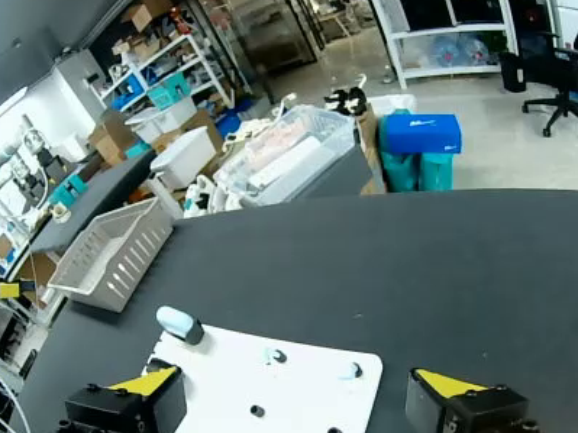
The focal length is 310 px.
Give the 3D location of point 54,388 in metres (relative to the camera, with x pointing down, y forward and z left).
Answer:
(0.322, 0.406, 0.484)

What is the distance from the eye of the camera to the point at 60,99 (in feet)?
12.144

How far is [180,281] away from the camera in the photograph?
474mm

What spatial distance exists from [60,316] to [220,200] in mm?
666

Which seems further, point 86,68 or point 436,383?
point 86,68

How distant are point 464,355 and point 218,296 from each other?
0.319 meters

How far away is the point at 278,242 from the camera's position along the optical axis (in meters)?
0.441

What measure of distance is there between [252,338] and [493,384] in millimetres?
250

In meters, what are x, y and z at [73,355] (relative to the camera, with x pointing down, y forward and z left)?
(0.262, 0.459, 0.445)

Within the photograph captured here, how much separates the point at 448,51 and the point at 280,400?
3.165 meters

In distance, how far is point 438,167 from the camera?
115.5 cm

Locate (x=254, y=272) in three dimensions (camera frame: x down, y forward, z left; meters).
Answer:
(0.077, 0.412, 0.048)

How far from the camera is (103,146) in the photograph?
3127mm

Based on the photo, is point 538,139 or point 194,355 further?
point 538,139

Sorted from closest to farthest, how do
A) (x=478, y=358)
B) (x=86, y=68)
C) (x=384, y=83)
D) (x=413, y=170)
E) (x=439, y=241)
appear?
(x=478, y=358) < (x=439, y=241) < (x=413, y=170) < (x=384, y=83) < (x=86, y=68)

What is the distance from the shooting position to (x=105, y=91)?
4.184 meters

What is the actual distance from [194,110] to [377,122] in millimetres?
2105

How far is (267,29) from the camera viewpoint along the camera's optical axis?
4.533 meters

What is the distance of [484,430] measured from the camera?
0.051 metres

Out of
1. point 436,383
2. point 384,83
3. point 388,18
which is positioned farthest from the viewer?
point 384,83

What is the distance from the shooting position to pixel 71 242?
1077 mm

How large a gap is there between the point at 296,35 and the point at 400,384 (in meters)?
5.410

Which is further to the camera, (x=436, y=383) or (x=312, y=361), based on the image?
(x=312, y=361)
